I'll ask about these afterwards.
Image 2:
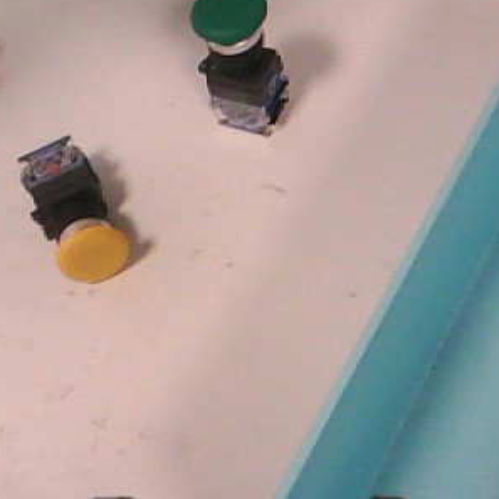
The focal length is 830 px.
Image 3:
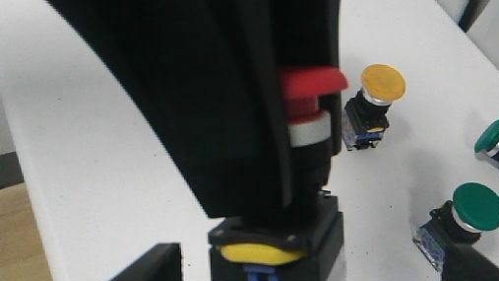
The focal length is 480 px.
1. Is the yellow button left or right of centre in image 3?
right
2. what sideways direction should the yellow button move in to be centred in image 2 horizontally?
right
